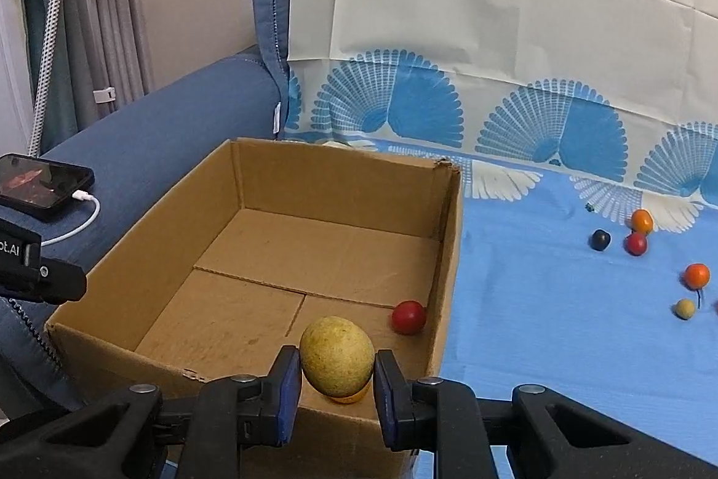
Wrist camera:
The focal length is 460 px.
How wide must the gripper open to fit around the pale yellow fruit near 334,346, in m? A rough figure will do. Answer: 0.02m
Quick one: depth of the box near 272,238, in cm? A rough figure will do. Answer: 55cm
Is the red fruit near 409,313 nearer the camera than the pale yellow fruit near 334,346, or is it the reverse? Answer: The pale yellow fruit
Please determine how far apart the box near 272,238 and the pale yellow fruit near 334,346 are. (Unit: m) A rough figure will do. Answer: 0.43m
